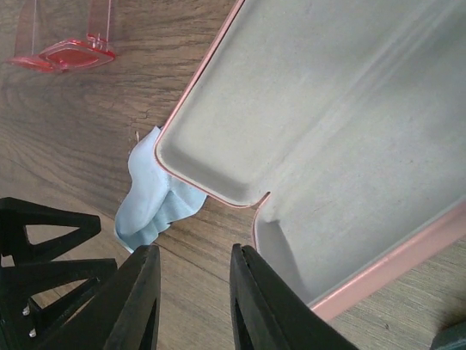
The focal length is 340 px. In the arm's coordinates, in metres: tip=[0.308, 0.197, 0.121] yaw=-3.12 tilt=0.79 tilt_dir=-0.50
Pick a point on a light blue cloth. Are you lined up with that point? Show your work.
Light blue cloth: at (159, 199)
Spot straight below the gripper: (319, 203)
Gap right in the picture ~ -0.119 m
Gap up in the picture ~ -0.018 m
Picture right, in the arm's axes = (cos(yaw), sin(yaw)) = (cos(-3.12), sin(-3.12)) = (-1.000, -0.022)
Picture up, in the arm's axes = (-sin(yaw), cos(yaw)) = (0.022, -1.000)
Move = gap right * picture right + gap up * picture up = -0.119 * (-1.000, -0.022) + (-0.018) * (0.022, -1.000) = (0.119, 0.021) m
Target = tip + move = (0.308, 0.197) + (0.119, 0.021) = (0.427, 0.218) m
Distance to move = sqrt(0.119**2 + 0.021**2) = 0.121 m
Lined up (within 0.02 m)? 0.121 >= 0.02, so no
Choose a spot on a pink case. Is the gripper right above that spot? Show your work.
Pink case: at (320, 113)
Spot straight below the gripper: (319, 203)
Gap right in the picture ~ -0.005 m
Gap up in the picture ~ 0.044 m
Picture right, in the arm's axes = (cos(yaw), sin(yaw)) = (cos(-3.12), sin(-3.12)) = (-1.000, -0.022)
Picture up, in the arm's axes = (-sin(yaw), cos(yaw)) = (0.022, -1.000)
Move = gap right * picture right + gap up * picture up = -0.005 * (-1.000, -0.022) + 0.044 * (0.022, -1.000) = (0.006, -0.044) m
Target = tip + move = (0.308, 0.197) + (0.006, -0.044) = (0.314, 0.153) m
Distance to move = sqrt(0.006**2 + (-0.044)**2) = 0.044 m
Lined up (within 0.02 m)? 0.044 >= 0.02, so no
